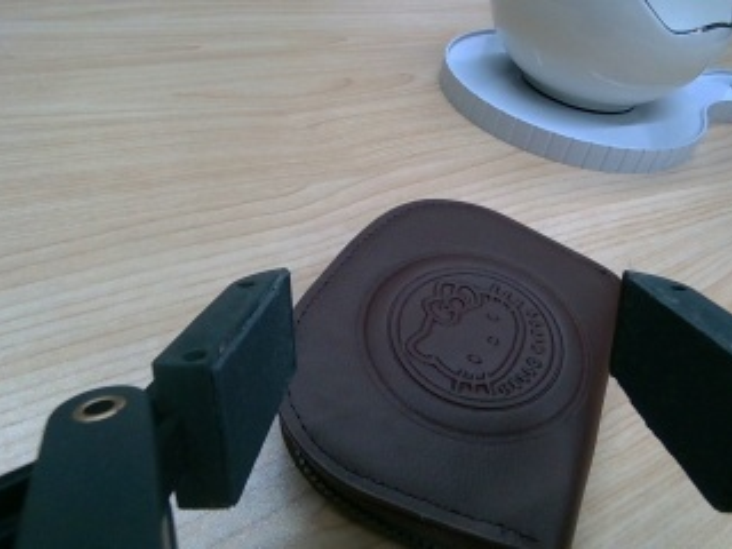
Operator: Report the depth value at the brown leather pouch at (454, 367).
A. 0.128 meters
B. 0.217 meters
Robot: A
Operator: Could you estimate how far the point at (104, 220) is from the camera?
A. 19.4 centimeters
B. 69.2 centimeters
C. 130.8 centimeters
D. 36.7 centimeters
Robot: A
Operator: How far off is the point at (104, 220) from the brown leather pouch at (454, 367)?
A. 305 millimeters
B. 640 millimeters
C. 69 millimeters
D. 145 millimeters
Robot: D
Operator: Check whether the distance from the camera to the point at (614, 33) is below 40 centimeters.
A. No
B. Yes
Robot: B
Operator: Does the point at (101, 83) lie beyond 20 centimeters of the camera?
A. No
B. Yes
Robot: B
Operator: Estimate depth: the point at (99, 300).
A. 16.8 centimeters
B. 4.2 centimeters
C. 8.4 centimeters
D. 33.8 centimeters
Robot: A
